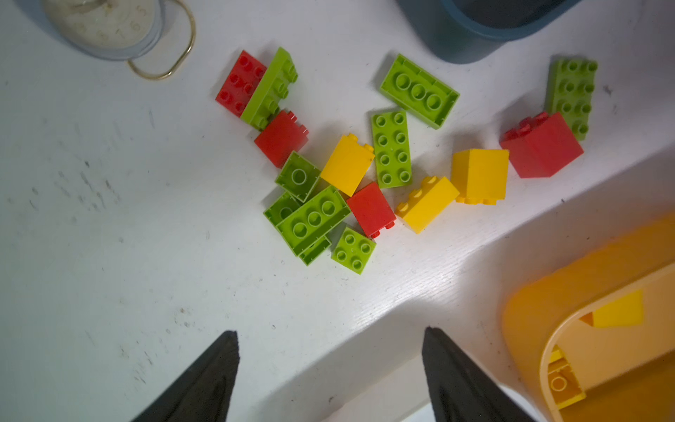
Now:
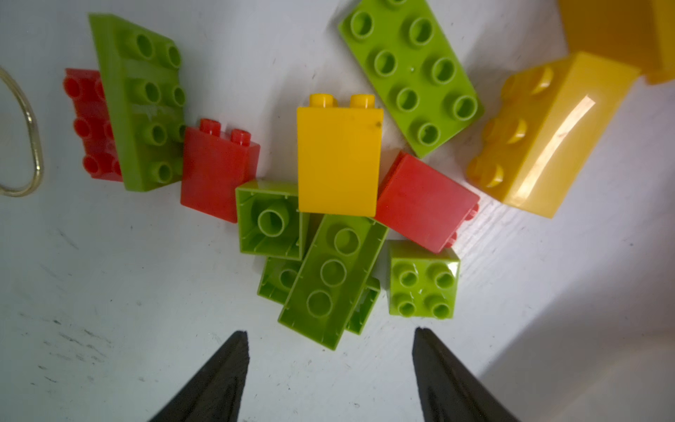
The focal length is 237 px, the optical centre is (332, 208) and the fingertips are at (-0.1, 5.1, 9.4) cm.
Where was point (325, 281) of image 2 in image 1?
[309, 221]
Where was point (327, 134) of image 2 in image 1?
[349, 152]
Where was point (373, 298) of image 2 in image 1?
[325, 246]
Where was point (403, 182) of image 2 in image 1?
[367, 193]
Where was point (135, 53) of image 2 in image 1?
[286, 71]
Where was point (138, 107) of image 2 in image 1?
[272, 90]
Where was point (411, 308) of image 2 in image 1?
[343, 257]
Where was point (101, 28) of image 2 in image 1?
[282, 56]
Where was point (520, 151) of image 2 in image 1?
[415, 201]
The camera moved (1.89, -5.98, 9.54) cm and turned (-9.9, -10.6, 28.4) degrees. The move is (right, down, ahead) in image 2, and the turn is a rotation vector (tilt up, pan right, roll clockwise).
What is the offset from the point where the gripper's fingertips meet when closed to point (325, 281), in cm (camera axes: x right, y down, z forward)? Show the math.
Match in image 1: (309, 221)
Lens distortion: small
With the camera's turn undone = (309, 221) rotated by (9.9, 10.6, -28.4) degrees = (350, 180)
Parallax in y = 180 - 281 = -101 px
Pixels from centre = 180 - 208 = -28 px
Depth = (focal length * move down - pixels from centre * move ahead) / parallax = (237 * (-5.98) - (-28) * 9.54) / (-101) = (-1417.26 - (-267.12)) / (-101) = -1150.14 / (-101) = 11.4 cm
Right of the camera: about -0.3 cm
Down from the camera: about 3.3 cm
From the fingertips = (right, down, depth) - fingertips = (-0.3, 3.3, 11.4) - (-0.1, 5.1, 9.4) = (-0.2, -1.8, 2.0) cm
Would closing now pinch that exact spot? no
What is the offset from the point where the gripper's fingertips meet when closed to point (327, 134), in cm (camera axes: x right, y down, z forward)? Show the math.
Match in image 1: (349, 152)
Lens distortion: small
With the camera's turn undone = (349, 152) rotated by (9.9, 10.6, -28.4) degrees = (353, 94)
Parallax in y = 94 - 134 = -40 px
Pixels from centre = 94 - 208 = -114 px
Depth = (focal length * move down - pixels from centre * move ahead) / parallax = (237 * (-5.98) - (-114) * 9.54) / (-40) = (-1417.26 - (-1087.56)) / (-40) = -329.7 / (-40) = 8.2 cm
Right of the camera: about -0.2 cm
Down from the camera: about -2.4 cm
From the fingertips = (right, down, depth) - fingertips = (-0.2, -2.4, 8.2) - (-0.1, 5.1, 9.4) = (-0.1, -7.5, -1.2) cm
Would closing now pinch that exact spot? no
